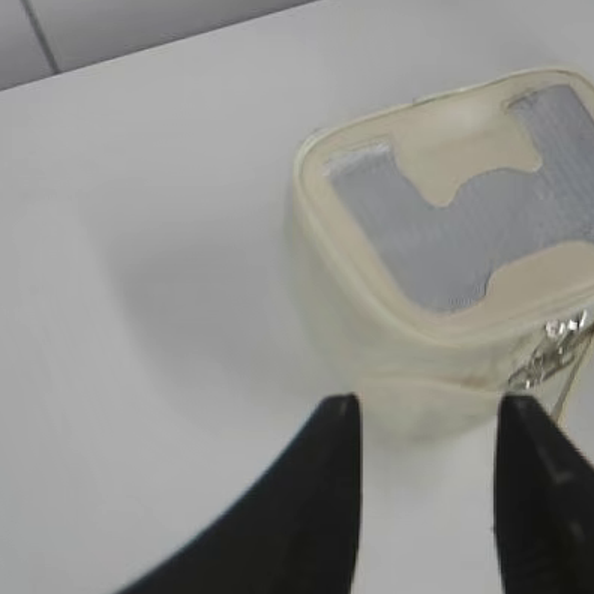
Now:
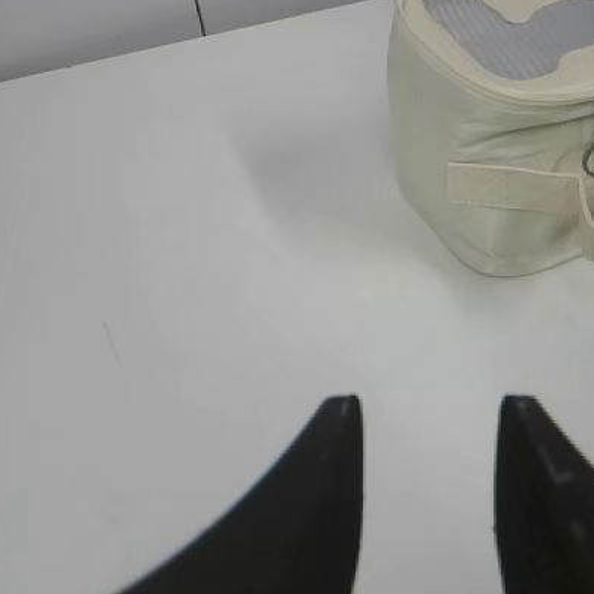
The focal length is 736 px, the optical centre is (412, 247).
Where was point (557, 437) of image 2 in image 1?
on the gripper
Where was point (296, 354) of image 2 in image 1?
hidden
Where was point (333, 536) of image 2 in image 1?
on the gripper
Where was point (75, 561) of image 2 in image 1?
out of view
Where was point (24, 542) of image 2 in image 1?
out of view
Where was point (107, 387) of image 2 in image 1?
out of view
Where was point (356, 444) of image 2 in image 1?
on the gripper
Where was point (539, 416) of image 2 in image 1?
on the gripper
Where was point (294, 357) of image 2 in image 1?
hidden
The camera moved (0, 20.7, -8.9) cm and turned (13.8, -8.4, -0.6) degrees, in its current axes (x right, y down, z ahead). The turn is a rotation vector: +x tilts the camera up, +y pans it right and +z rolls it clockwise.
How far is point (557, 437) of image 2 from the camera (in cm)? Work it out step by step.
Match in image 1: it moves with the camera, so can't triangulate
Depth ≈ 10.1 cm
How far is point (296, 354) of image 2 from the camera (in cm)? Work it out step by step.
Match in image 1: hidden, so can't triangulate
Depth ≈ 43.3 cm
